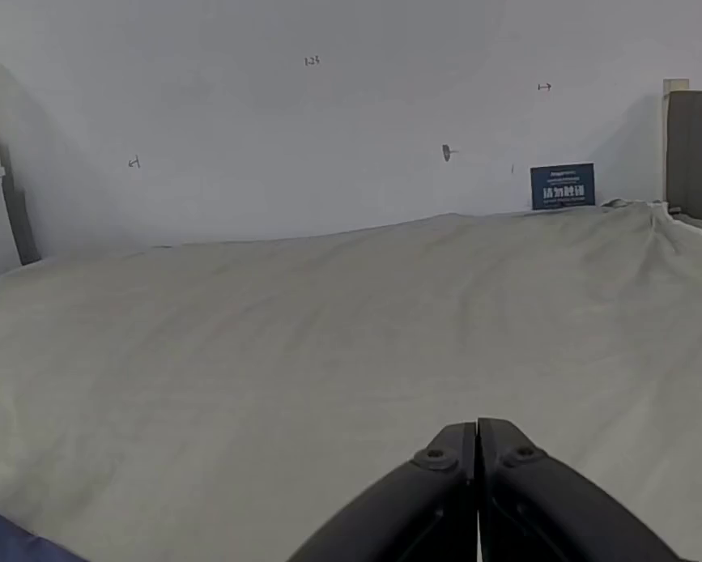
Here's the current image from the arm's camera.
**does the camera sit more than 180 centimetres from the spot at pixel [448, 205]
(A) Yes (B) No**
(B)

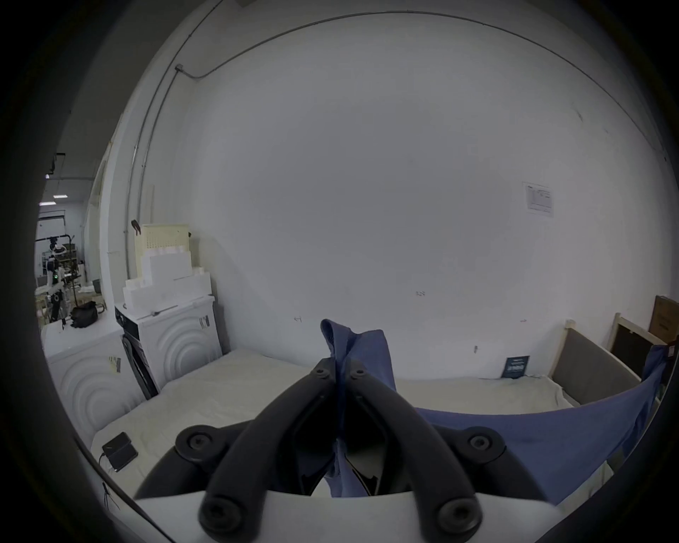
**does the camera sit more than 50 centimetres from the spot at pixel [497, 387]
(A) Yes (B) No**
(A)

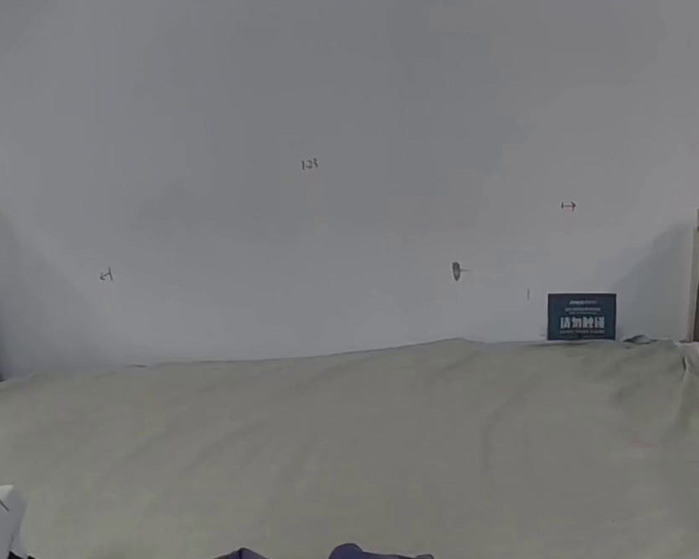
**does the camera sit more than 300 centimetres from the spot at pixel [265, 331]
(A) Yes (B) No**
(B)

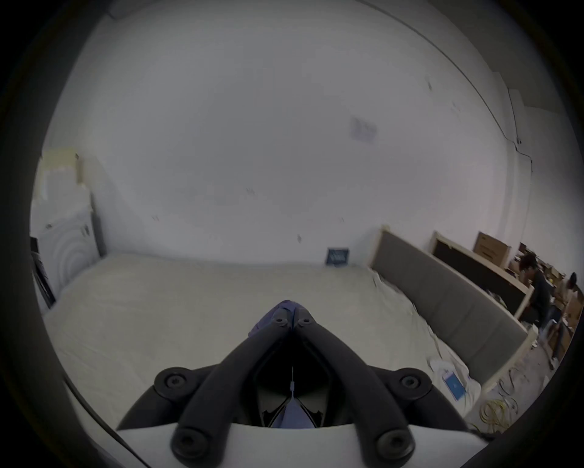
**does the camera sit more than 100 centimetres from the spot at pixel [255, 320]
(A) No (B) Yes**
(A)

